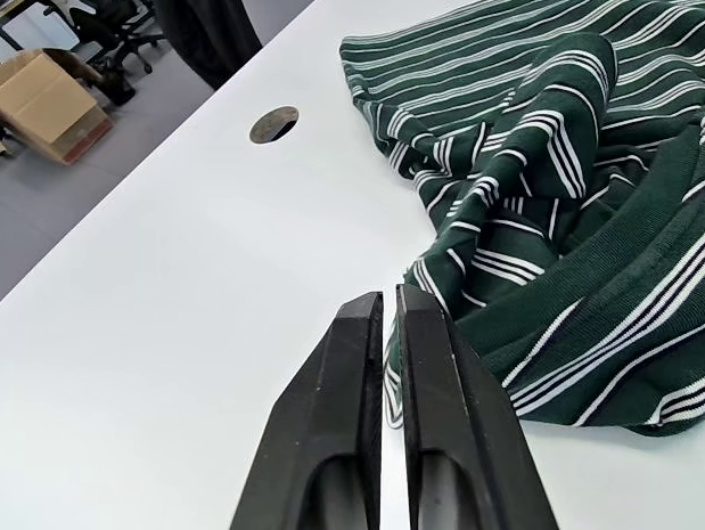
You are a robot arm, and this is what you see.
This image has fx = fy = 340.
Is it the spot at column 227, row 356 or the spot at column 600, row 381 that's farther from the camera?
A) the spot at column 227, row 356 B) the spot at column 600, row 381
A)
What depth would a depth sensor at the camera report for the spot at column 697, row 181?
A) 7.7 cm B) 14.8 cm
B)
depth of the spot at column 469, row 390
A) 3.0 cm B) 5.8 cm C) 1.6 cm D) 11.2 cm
B)
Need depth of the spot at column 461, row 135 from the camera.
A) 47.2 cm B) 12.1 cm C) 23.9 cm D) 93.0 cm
C)
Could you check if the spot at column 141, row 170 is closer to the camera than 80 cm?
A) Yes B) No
A)
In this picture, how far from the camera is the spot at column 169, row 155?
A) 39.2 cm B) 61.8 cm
A)
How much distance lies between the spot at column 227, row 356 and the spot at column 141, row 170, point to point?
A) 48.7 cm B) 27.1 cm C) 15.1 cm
B)
